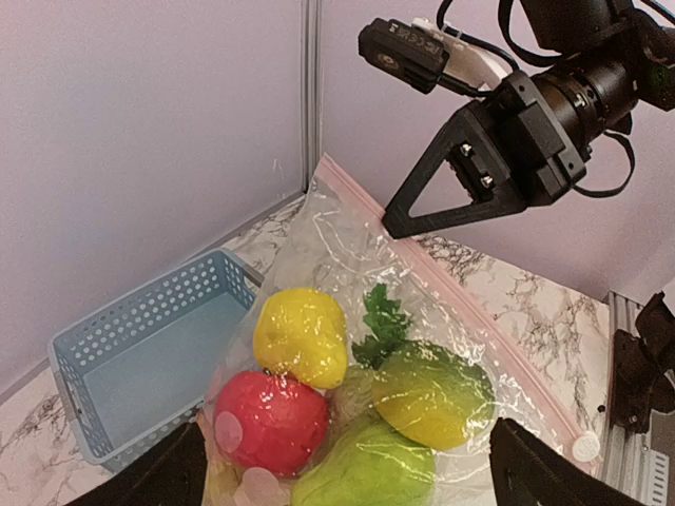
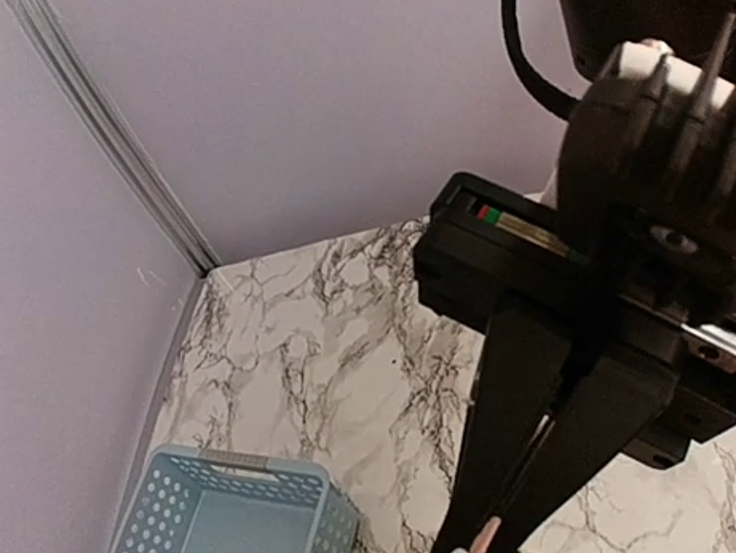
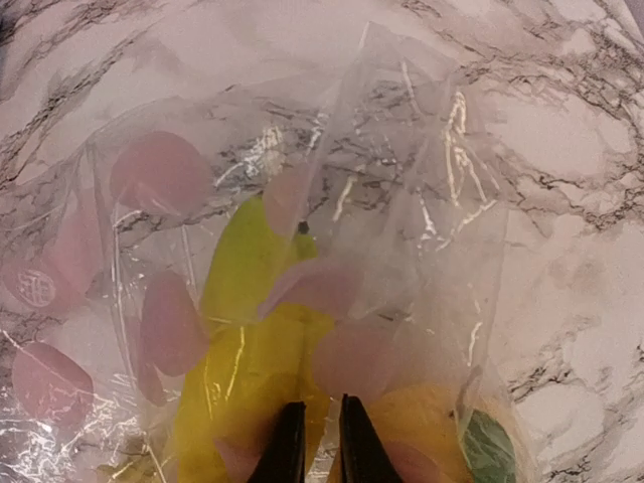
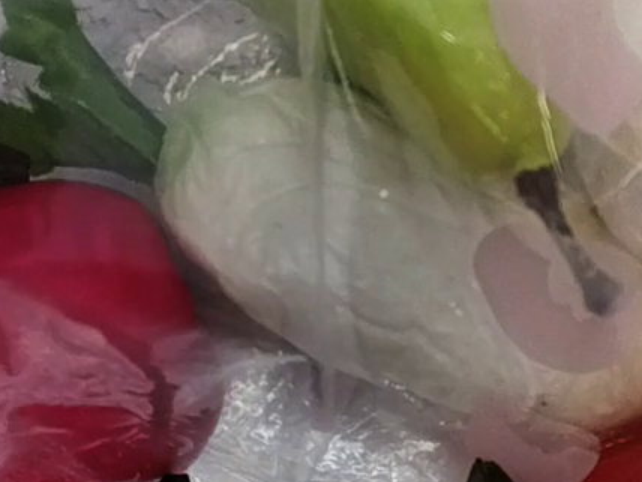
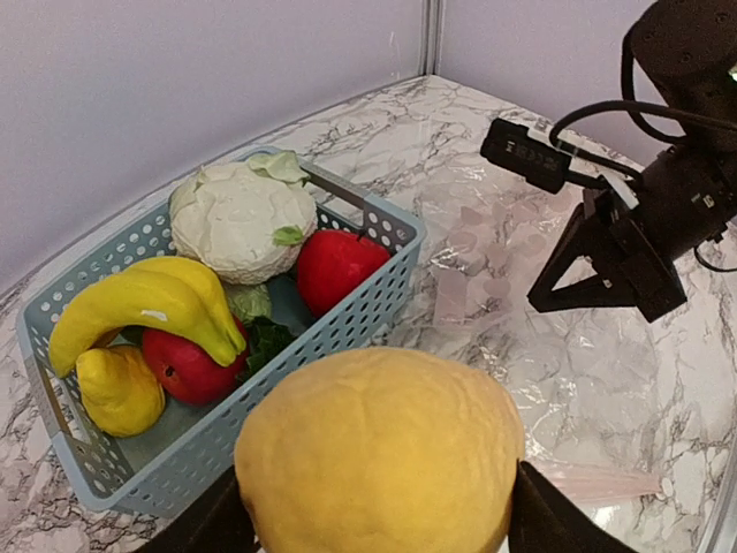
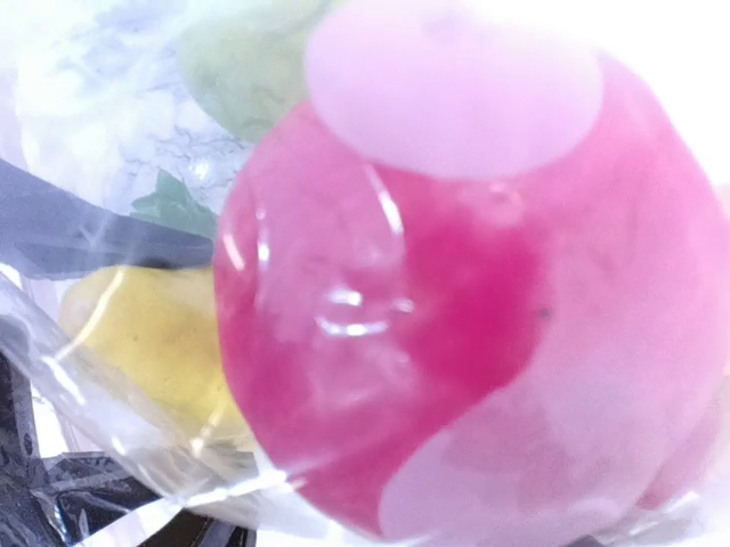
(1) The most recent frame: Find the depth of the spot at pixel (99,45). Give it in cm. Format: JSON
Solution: {"estimate_cm": 18.6}
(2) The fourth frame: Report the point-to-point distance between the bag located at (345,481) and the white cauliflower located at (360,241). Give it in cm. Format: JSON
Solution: {"estimate_cm": 9.1}
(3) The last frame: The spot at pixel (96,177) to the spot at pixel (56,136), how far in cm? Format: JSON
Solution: {"estimate_cm": 5.9}
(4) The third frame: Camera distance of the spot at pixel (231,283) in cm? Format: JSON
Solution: {"estimate_cm": 14.5}
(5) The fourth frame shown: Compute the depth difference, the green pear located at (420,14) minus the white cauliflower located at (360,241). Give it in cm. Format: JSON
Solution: {"estimate_cm": -2.2}
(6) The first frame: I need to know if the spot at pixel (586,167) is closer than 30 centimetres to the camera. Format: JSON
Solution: {"estimate": false}
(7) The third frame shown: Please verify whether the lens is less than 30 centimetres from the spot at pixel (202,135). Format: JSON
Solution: {"estimate": true}
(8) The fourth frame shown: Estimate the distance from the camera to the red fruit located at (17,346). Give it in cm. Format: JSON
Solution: {"estimate_cm": 7.6}
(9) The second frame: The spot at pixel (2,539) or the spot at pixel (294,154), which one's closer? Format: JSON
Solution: {"estimate": "spot at pixel (2,539)"}
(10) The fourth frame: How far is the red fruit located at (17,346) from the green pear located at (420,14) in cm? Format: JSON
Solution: {"estimate_cm": 8.0}
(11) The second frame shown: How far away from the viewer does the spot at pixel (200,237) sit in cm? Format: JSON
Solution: {"estimate_cm": 84.0}
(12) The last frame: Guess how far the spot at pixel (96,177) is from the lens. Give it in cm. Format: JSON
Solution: {"estimate_cm": 17.9}
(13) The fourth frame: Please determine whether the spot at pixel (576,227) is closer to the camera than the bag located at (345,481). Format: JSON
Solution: {"estimate": true}
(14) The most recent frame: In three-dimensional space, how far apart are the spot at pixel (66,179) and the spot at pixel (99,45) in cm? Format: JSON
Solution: {"estimate_cm": 9.1}
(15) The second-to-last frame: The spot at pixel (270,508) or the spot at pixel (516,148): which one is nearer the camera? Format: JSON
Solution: {"estimate": "spot at pixel (270,508)"}
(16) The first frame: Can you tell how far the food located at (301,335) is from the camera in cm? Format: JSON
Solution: {"estimate_cm": 21.0}
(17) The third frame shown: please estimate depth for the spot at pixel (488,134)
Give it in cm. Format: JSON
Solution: {"estimate_cm": 15.0}
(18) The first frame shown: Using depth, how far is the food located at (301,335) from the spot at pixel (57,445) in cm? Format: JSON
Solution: {"estimate_cm": 39.9}
